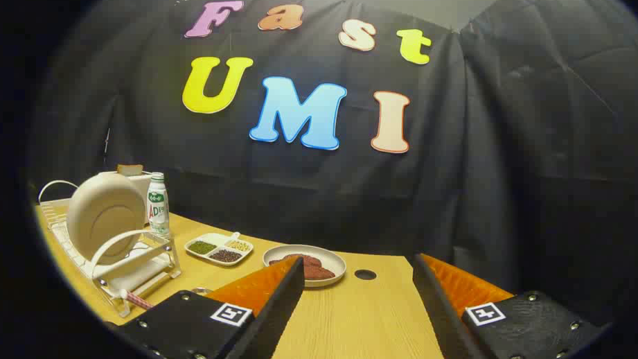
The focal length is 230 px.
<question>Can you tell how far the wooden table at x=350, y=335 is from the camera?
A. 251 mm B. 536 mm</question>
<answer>A. 251 mm</answer>
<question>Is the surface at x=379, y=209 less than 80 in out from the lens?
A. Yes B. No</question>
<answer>A. Yes</answer>
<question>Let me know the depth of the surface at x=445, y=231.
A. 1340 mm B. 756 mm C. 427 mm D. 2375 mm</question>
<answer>B. 756 mm</answer>
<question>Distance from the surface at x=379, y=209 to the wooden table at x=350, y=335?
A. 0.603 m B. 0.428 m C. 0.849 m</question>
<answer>A. 0.603 m</answer>
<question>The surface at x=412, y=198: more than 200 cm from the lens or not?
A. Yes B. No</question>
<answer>B. No</answer>
